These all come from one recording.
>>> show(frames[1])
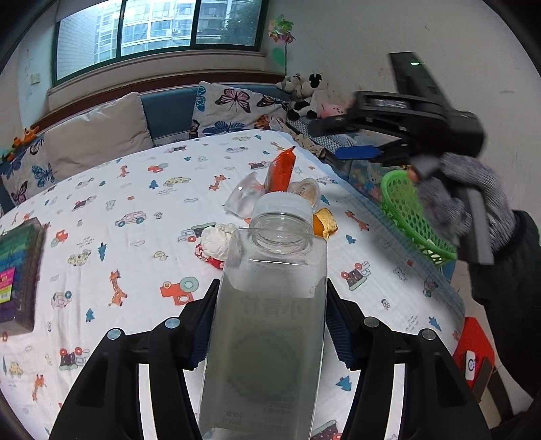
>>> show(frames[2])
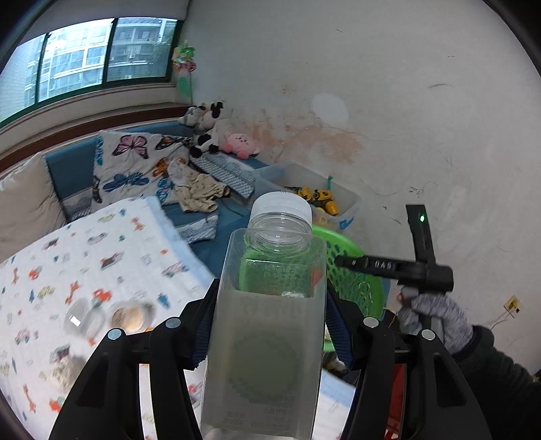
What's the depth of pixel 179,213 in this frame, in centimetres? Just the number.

95.4

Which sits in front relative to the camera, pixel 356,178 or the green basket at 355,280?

green basket at 355,280

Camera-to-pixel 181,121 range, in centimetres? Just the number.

115.1

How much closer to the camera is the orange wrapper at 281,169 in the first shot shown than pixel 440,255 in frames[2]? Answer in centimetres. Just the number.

46.3

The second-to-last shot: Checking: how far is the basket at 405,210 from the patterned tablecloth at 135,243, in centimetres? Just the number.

63.8

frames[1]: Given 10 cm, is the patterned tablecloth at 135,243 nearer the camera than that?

Nope

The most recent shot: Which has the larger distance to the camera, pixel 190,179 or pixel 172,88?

pixel 172,88

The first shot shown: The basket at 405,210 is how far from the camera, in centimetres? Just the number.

50.8

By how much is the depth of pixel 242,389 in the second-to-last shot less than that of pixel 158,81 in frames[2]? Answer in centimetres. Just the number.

131.7

